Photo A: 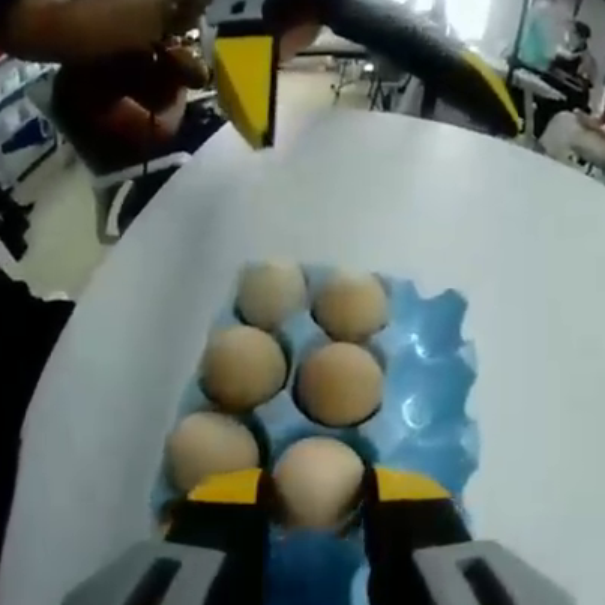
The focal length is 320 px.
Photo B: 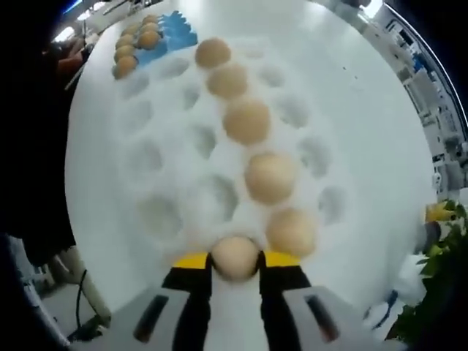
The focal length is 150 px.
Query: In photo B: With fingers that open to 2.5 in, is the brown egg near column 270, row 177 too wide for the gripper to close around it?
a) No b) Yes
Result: a)
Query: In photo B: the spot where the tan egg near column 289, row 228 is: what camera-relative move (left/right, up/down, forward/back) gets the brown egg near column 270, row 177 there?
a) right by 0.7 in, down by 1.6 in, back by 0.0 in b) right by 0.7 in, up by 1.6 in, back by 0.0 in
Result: a)
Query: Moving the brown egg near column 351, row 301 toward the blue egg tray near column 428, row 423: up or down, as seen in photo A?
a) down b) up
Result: a)
